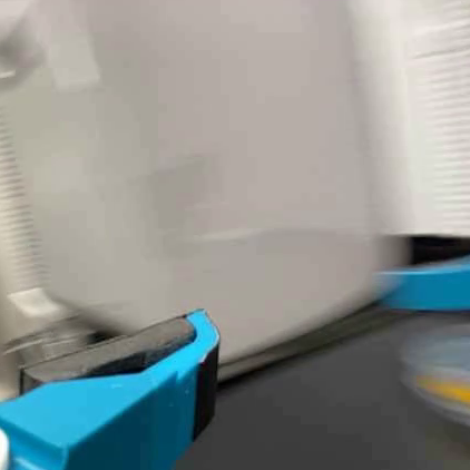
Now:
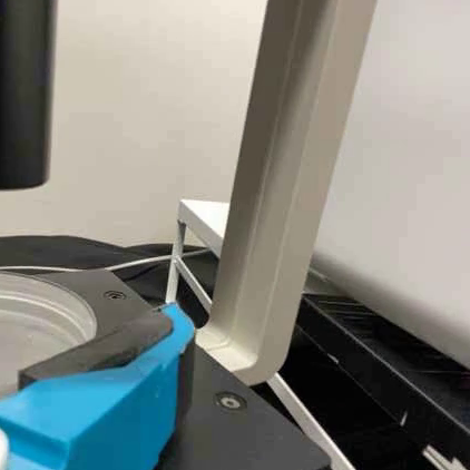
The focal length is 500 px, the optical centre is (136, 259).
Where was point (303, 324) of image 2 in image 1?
hidden
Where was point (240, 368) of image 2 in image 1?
hidden
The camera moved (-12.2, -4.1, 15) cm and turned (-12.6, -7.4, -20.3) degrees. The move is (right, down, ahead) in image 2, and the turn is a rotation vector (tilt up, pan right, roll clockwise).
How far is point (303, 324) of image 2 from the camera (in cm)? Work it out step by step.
Match in image 1: hidden, so can't triangulate
Estimated depth ≈ 36.4 cm
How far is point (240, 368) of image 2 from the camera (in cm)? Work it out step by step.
Match in image 1: hidden, so can't triangulate
Estimated depth ≈ 24.5 cm
